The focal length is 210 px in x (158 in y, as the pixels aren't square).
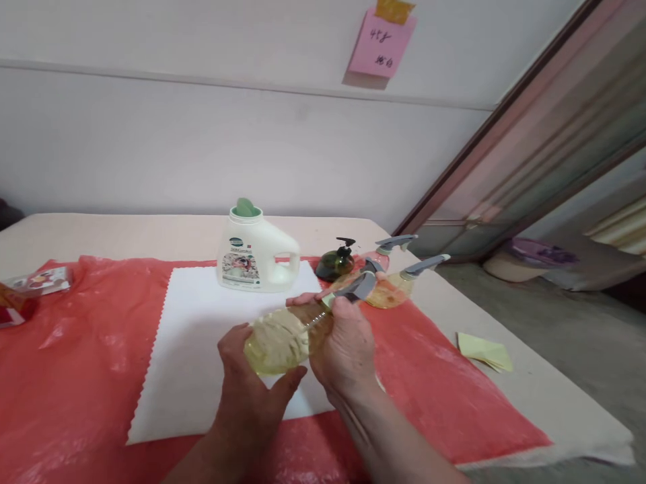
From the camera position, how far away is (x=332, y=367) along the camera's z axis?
0.222 metres

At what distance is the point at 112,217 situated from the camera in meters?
0.476

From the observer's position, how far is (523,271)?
1.660 meters

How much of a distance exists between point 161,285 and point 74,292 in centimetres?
17.5

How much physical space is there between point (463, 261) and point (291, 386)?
5.974 feet

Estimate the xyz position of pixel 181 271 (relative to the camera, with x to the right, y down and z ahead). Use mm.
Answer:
(-347, 102, 458)

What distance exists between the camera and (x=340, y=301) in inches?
9.21

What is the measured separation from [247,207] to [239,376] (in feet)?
0.975

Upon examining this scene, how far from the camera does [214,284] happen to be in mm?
458

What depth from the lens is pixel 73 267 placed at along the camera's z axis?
35.0cm

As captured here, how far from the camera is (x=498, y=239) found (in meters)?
1.700

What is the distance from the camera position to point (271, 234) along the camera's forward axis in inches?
14.89

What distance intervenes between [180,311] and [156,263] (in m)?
0.194

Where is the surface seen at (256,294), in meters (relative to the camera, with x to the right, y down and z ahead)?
(-0.153, 0.165, 0.479)

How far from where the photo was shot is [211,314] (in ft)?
1.290

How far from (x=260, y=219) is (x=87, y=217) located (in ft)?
1.913

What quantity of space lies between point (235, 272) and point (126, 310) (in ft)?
0.791

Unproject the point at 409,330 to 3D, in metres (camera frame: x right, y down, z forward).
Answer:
(0.169, 0.250, 0.525)
